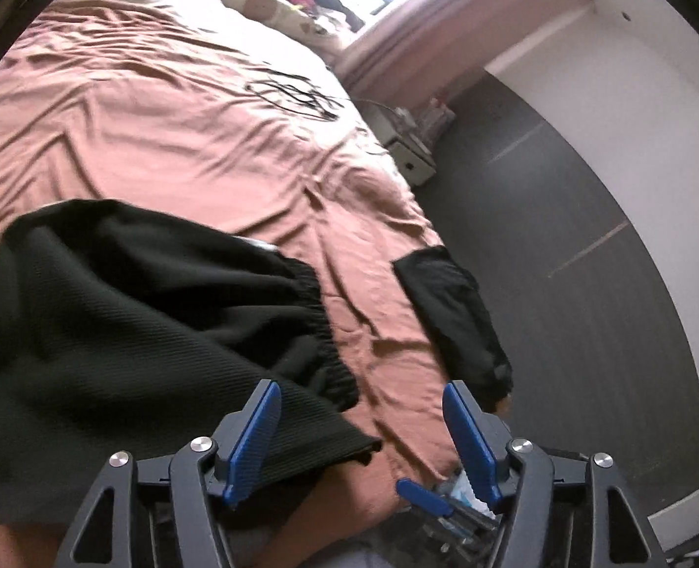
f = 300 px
Q: Given the gathered elastic waistband at x=327, y=337 and point x=353, y=228, return the one farther from the camera.
A: Point x=353, y=228.
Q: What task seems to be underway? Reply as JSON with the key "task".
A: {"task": "handling or folding clothes on a bed"}
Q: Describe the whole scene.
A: A bed with a wrinkled pinkish sheet fills much of the view, with dark clothing lying on it and a tangle of black cable farther back. Beyond the bed are a small pale cabinet, a dark floor and a light wall. Two grippers with blue pads reach in from the bottom edge.
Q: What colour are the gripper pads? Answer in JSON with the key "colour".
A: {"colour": "blue"}
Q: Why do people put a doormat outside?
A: To wipe dirt off shoes.
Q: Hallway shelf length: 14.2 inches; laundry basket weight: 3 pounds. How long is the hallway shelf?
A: The hallway shelf is 14.2 inches long.
Q: quick check: point x=581, y=157 or point x=327, y=108 closer to cam?
A: Point x=327, y=108.
Q: 200 mm — is the brown bed cover at x=160, y=126 closer than that to the camera?
A: Nope.
